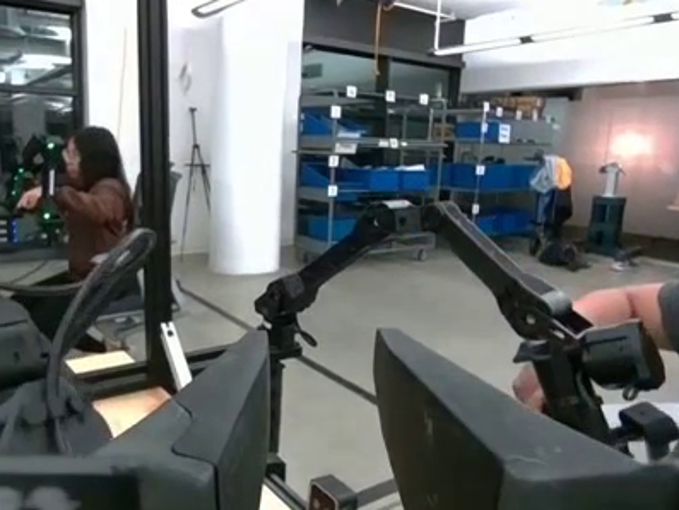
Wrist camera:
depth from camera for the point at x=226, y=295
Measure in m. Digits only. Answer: 4.364
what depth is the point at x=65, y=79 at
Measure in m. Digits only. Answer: 4.419
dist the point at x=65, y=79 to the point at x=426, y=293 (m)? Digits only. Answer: 3.600
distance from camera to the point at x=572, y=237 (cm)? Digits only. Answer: 592.5
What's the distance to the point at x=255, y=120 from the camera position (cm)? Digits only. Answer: 483.6
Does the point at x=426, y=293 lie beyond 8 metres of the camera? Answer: No
